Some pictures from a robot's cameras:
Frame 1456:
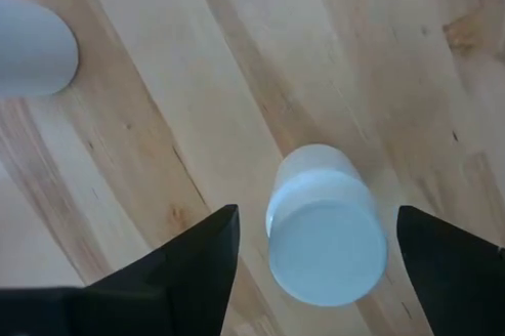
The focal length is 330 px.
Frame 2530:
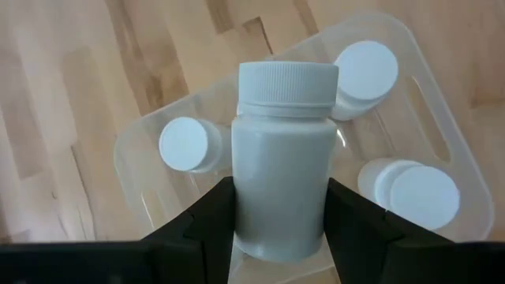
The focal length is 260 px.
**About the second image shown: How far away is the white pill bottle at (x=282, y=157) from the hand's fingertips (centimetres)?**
It measures 3.1cm.

